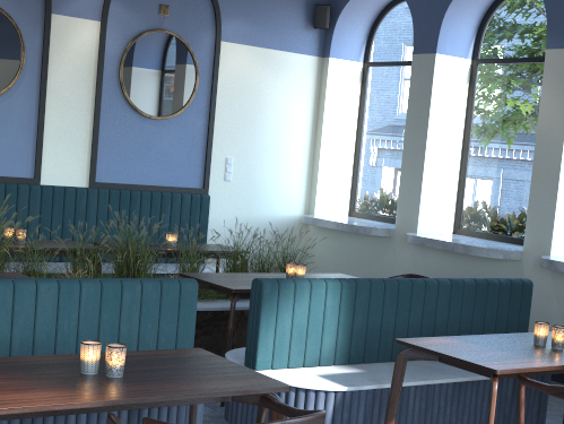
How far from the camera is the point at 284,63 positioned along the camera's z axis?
34.5ft

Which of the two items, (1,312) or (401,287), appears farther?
(401,287)

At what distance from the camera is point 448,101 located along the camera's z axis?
955 cm

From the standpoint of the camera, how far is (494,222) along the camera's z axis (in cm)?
938

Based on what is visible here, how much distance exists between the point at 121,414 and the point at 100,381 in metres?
0.92

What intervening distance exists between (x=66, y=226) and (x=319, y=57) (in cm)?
336

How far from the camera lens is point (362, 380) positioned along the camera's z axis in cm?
544

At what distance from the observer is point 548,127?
27.2 feet

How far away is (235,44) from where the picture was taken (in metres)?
10.1

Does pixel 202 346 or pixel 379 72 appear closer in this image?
pixel 202 346

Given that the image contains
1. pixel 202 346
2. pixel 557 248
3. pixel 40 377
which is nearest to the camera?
pixel 40 377

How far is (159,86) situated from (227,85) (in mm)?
779

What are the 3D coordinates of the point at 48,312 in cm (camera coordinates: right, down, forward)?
(-110, 47, 470)

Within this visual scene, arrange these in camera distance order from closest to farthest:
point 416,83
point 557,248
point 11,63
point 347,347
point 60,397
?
point 60,397
point 347,347
point 557,248
point 11,63
point 416,83

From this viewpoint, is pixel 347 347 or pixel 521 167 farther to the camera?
pixel 521 167

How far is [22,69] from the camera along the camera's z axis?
887 cm

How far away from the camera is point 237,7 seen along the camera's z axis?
33.2 feet

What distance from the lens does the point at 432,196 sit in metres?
9.56

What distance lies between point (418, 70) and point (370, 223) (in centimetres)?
165

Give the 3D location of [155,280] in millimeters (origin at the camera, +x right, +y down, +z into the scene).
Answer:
(-639, 348, 5042)

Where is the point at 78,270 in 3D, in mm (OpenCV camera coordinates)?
(-1449, 419, 7119)

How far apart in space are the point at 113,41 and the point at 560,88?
4042 mm

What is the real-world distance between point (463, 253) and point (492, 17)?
2291 mm
